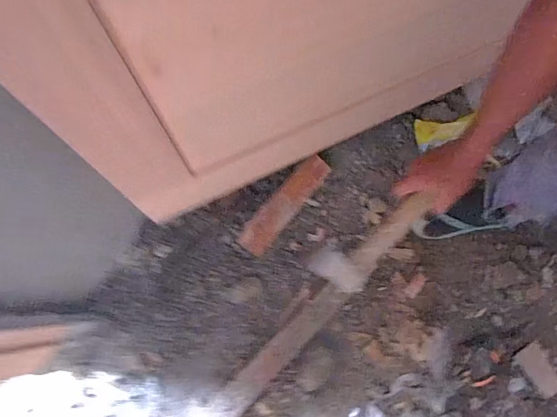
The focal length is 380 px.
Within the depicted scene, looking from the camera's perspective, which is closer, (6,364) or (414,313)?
(6,364)

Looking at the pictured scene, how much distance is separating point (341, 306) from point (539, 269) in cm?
47.0

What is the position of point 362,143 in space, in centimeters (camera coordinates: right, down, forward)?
(21.2, -16.3, 96.1)

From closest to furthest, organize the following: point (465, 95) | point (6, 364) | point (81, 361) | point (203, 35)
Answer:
point (203, 35) → point (6, 364) → point (81, 361) → point (465, 95)

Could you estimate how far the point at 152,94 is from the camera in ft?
1.628

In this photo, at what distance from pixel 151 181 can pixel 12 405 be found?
625mm

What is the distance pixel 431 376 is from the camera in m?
0.816

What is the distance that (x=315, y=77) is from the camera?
25.55 inches

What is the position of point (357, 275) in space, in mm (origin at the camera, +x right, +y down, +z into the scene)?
(124, 106, 597)

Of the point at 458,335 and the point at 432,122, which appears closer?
the point at 458,335

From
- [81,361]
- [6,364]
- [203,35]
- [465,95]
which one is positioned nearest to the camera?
[203,35]

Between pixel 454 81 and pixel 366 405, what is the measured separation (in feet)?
2.504

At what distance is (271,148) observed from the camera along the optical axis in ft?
2.527

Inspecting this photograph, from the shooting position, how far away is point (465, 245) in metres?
0.903

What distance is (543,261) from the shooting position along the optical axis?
2.855 ft

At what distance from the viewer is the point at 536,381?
2.664 ft

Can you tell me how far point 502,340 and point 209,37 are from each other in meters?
0.850

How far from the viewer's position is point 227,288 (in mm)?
904

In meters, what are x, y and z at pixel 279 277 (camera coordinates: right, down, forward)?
(0.003, 0.163, 0.903)

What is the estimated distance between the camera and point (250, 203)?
0.934m

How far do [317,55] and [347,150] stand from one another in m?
0.388

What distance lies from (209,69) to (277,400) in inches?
26.99

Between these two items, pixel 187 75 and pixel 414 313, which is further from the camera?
pixel 414 313
